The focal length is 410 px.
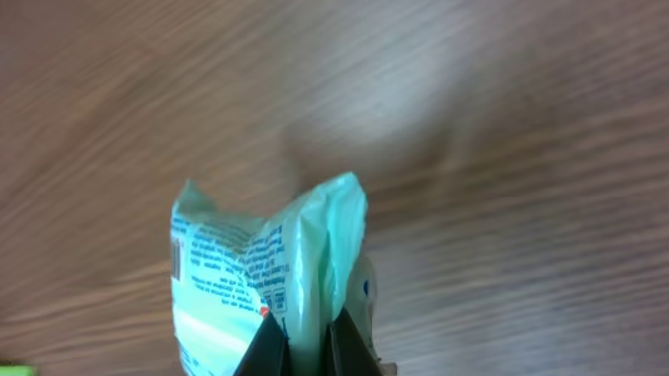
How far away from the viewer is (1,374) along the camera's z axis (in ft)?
1.104

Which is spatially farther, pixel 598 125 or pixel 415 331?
pixel 415 331

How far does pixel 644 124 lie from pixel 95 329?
0.373m

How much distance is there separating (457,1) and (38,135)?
0.289 m

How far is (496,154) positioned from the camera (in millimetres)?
207

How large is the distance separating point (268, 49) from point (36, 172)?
0.205 m

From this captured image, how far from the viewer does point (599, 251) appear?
20.6cm

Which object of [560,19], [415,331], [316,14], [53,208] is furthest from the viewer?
[53,208]

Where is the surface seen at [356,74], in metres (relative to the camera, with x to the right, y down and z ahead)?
(0.011, -0.060, 0.214)

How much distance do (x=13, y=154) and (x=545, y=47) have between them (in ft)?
1.161

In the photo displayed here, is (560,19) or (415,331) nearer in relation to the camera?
(560,19)

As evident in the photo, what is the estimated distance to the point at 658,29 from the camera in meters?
0.180

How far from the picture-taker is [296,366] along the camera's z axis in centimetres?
7.7

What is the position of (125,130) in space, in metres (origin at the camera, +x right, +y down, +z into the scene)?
(-0.138, -0.038, 0.258)

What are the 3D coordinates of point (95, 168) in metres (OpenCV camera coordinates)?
(-0.166, -0.014, 0.271)

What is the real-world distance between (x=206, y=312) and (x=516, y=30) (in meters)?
0.181

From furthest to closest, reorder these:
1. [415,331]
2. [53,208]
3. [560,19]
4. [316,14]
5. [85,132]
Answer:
[53,208], [85,132], [415,331], [316,14], [560,19]

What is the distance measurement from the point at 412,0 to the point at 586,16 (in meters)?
0.077

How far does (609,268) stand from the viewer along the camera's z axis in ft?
0.680

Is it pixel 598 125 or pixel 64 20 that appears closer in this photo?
pixel 598 125

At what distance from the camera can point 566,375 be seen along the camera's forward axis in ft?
0.737

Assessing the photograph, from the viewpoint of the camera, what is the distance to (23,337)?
1.087 ft

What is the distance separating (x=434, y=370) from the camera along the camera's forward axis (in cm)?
24.3
